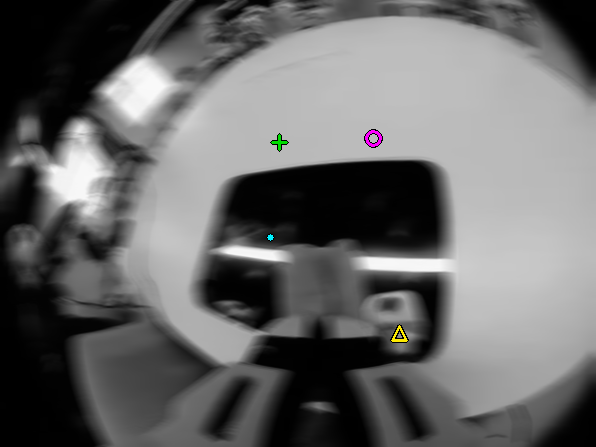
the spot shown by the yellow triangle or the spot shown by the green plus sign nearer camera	spot shown by the yellow triangle
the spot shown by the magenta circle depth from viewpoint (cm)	17.7
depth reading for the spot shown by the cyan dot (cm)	17.2
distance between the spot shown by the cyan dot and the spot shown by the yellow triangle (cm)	13.0
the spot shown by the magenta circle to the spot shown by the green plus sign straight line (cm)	11.7
